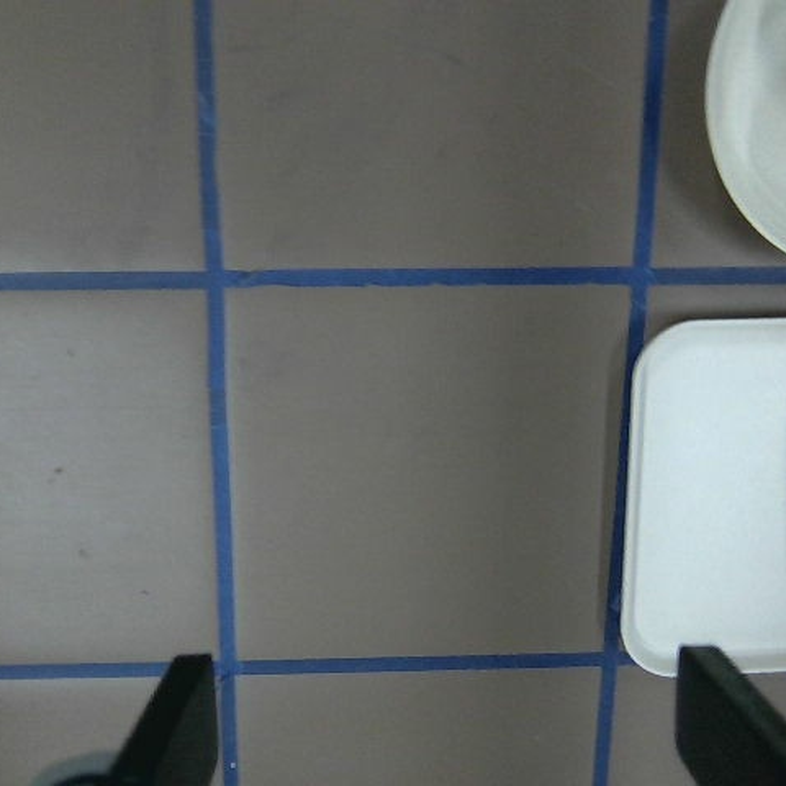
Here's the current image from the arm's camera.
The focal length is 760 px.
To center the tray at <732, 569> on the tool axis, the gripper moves 7.9 inches to the right and 3.3 inches down.
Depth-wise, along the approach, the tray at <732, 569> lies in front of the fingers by 11.8 inches.
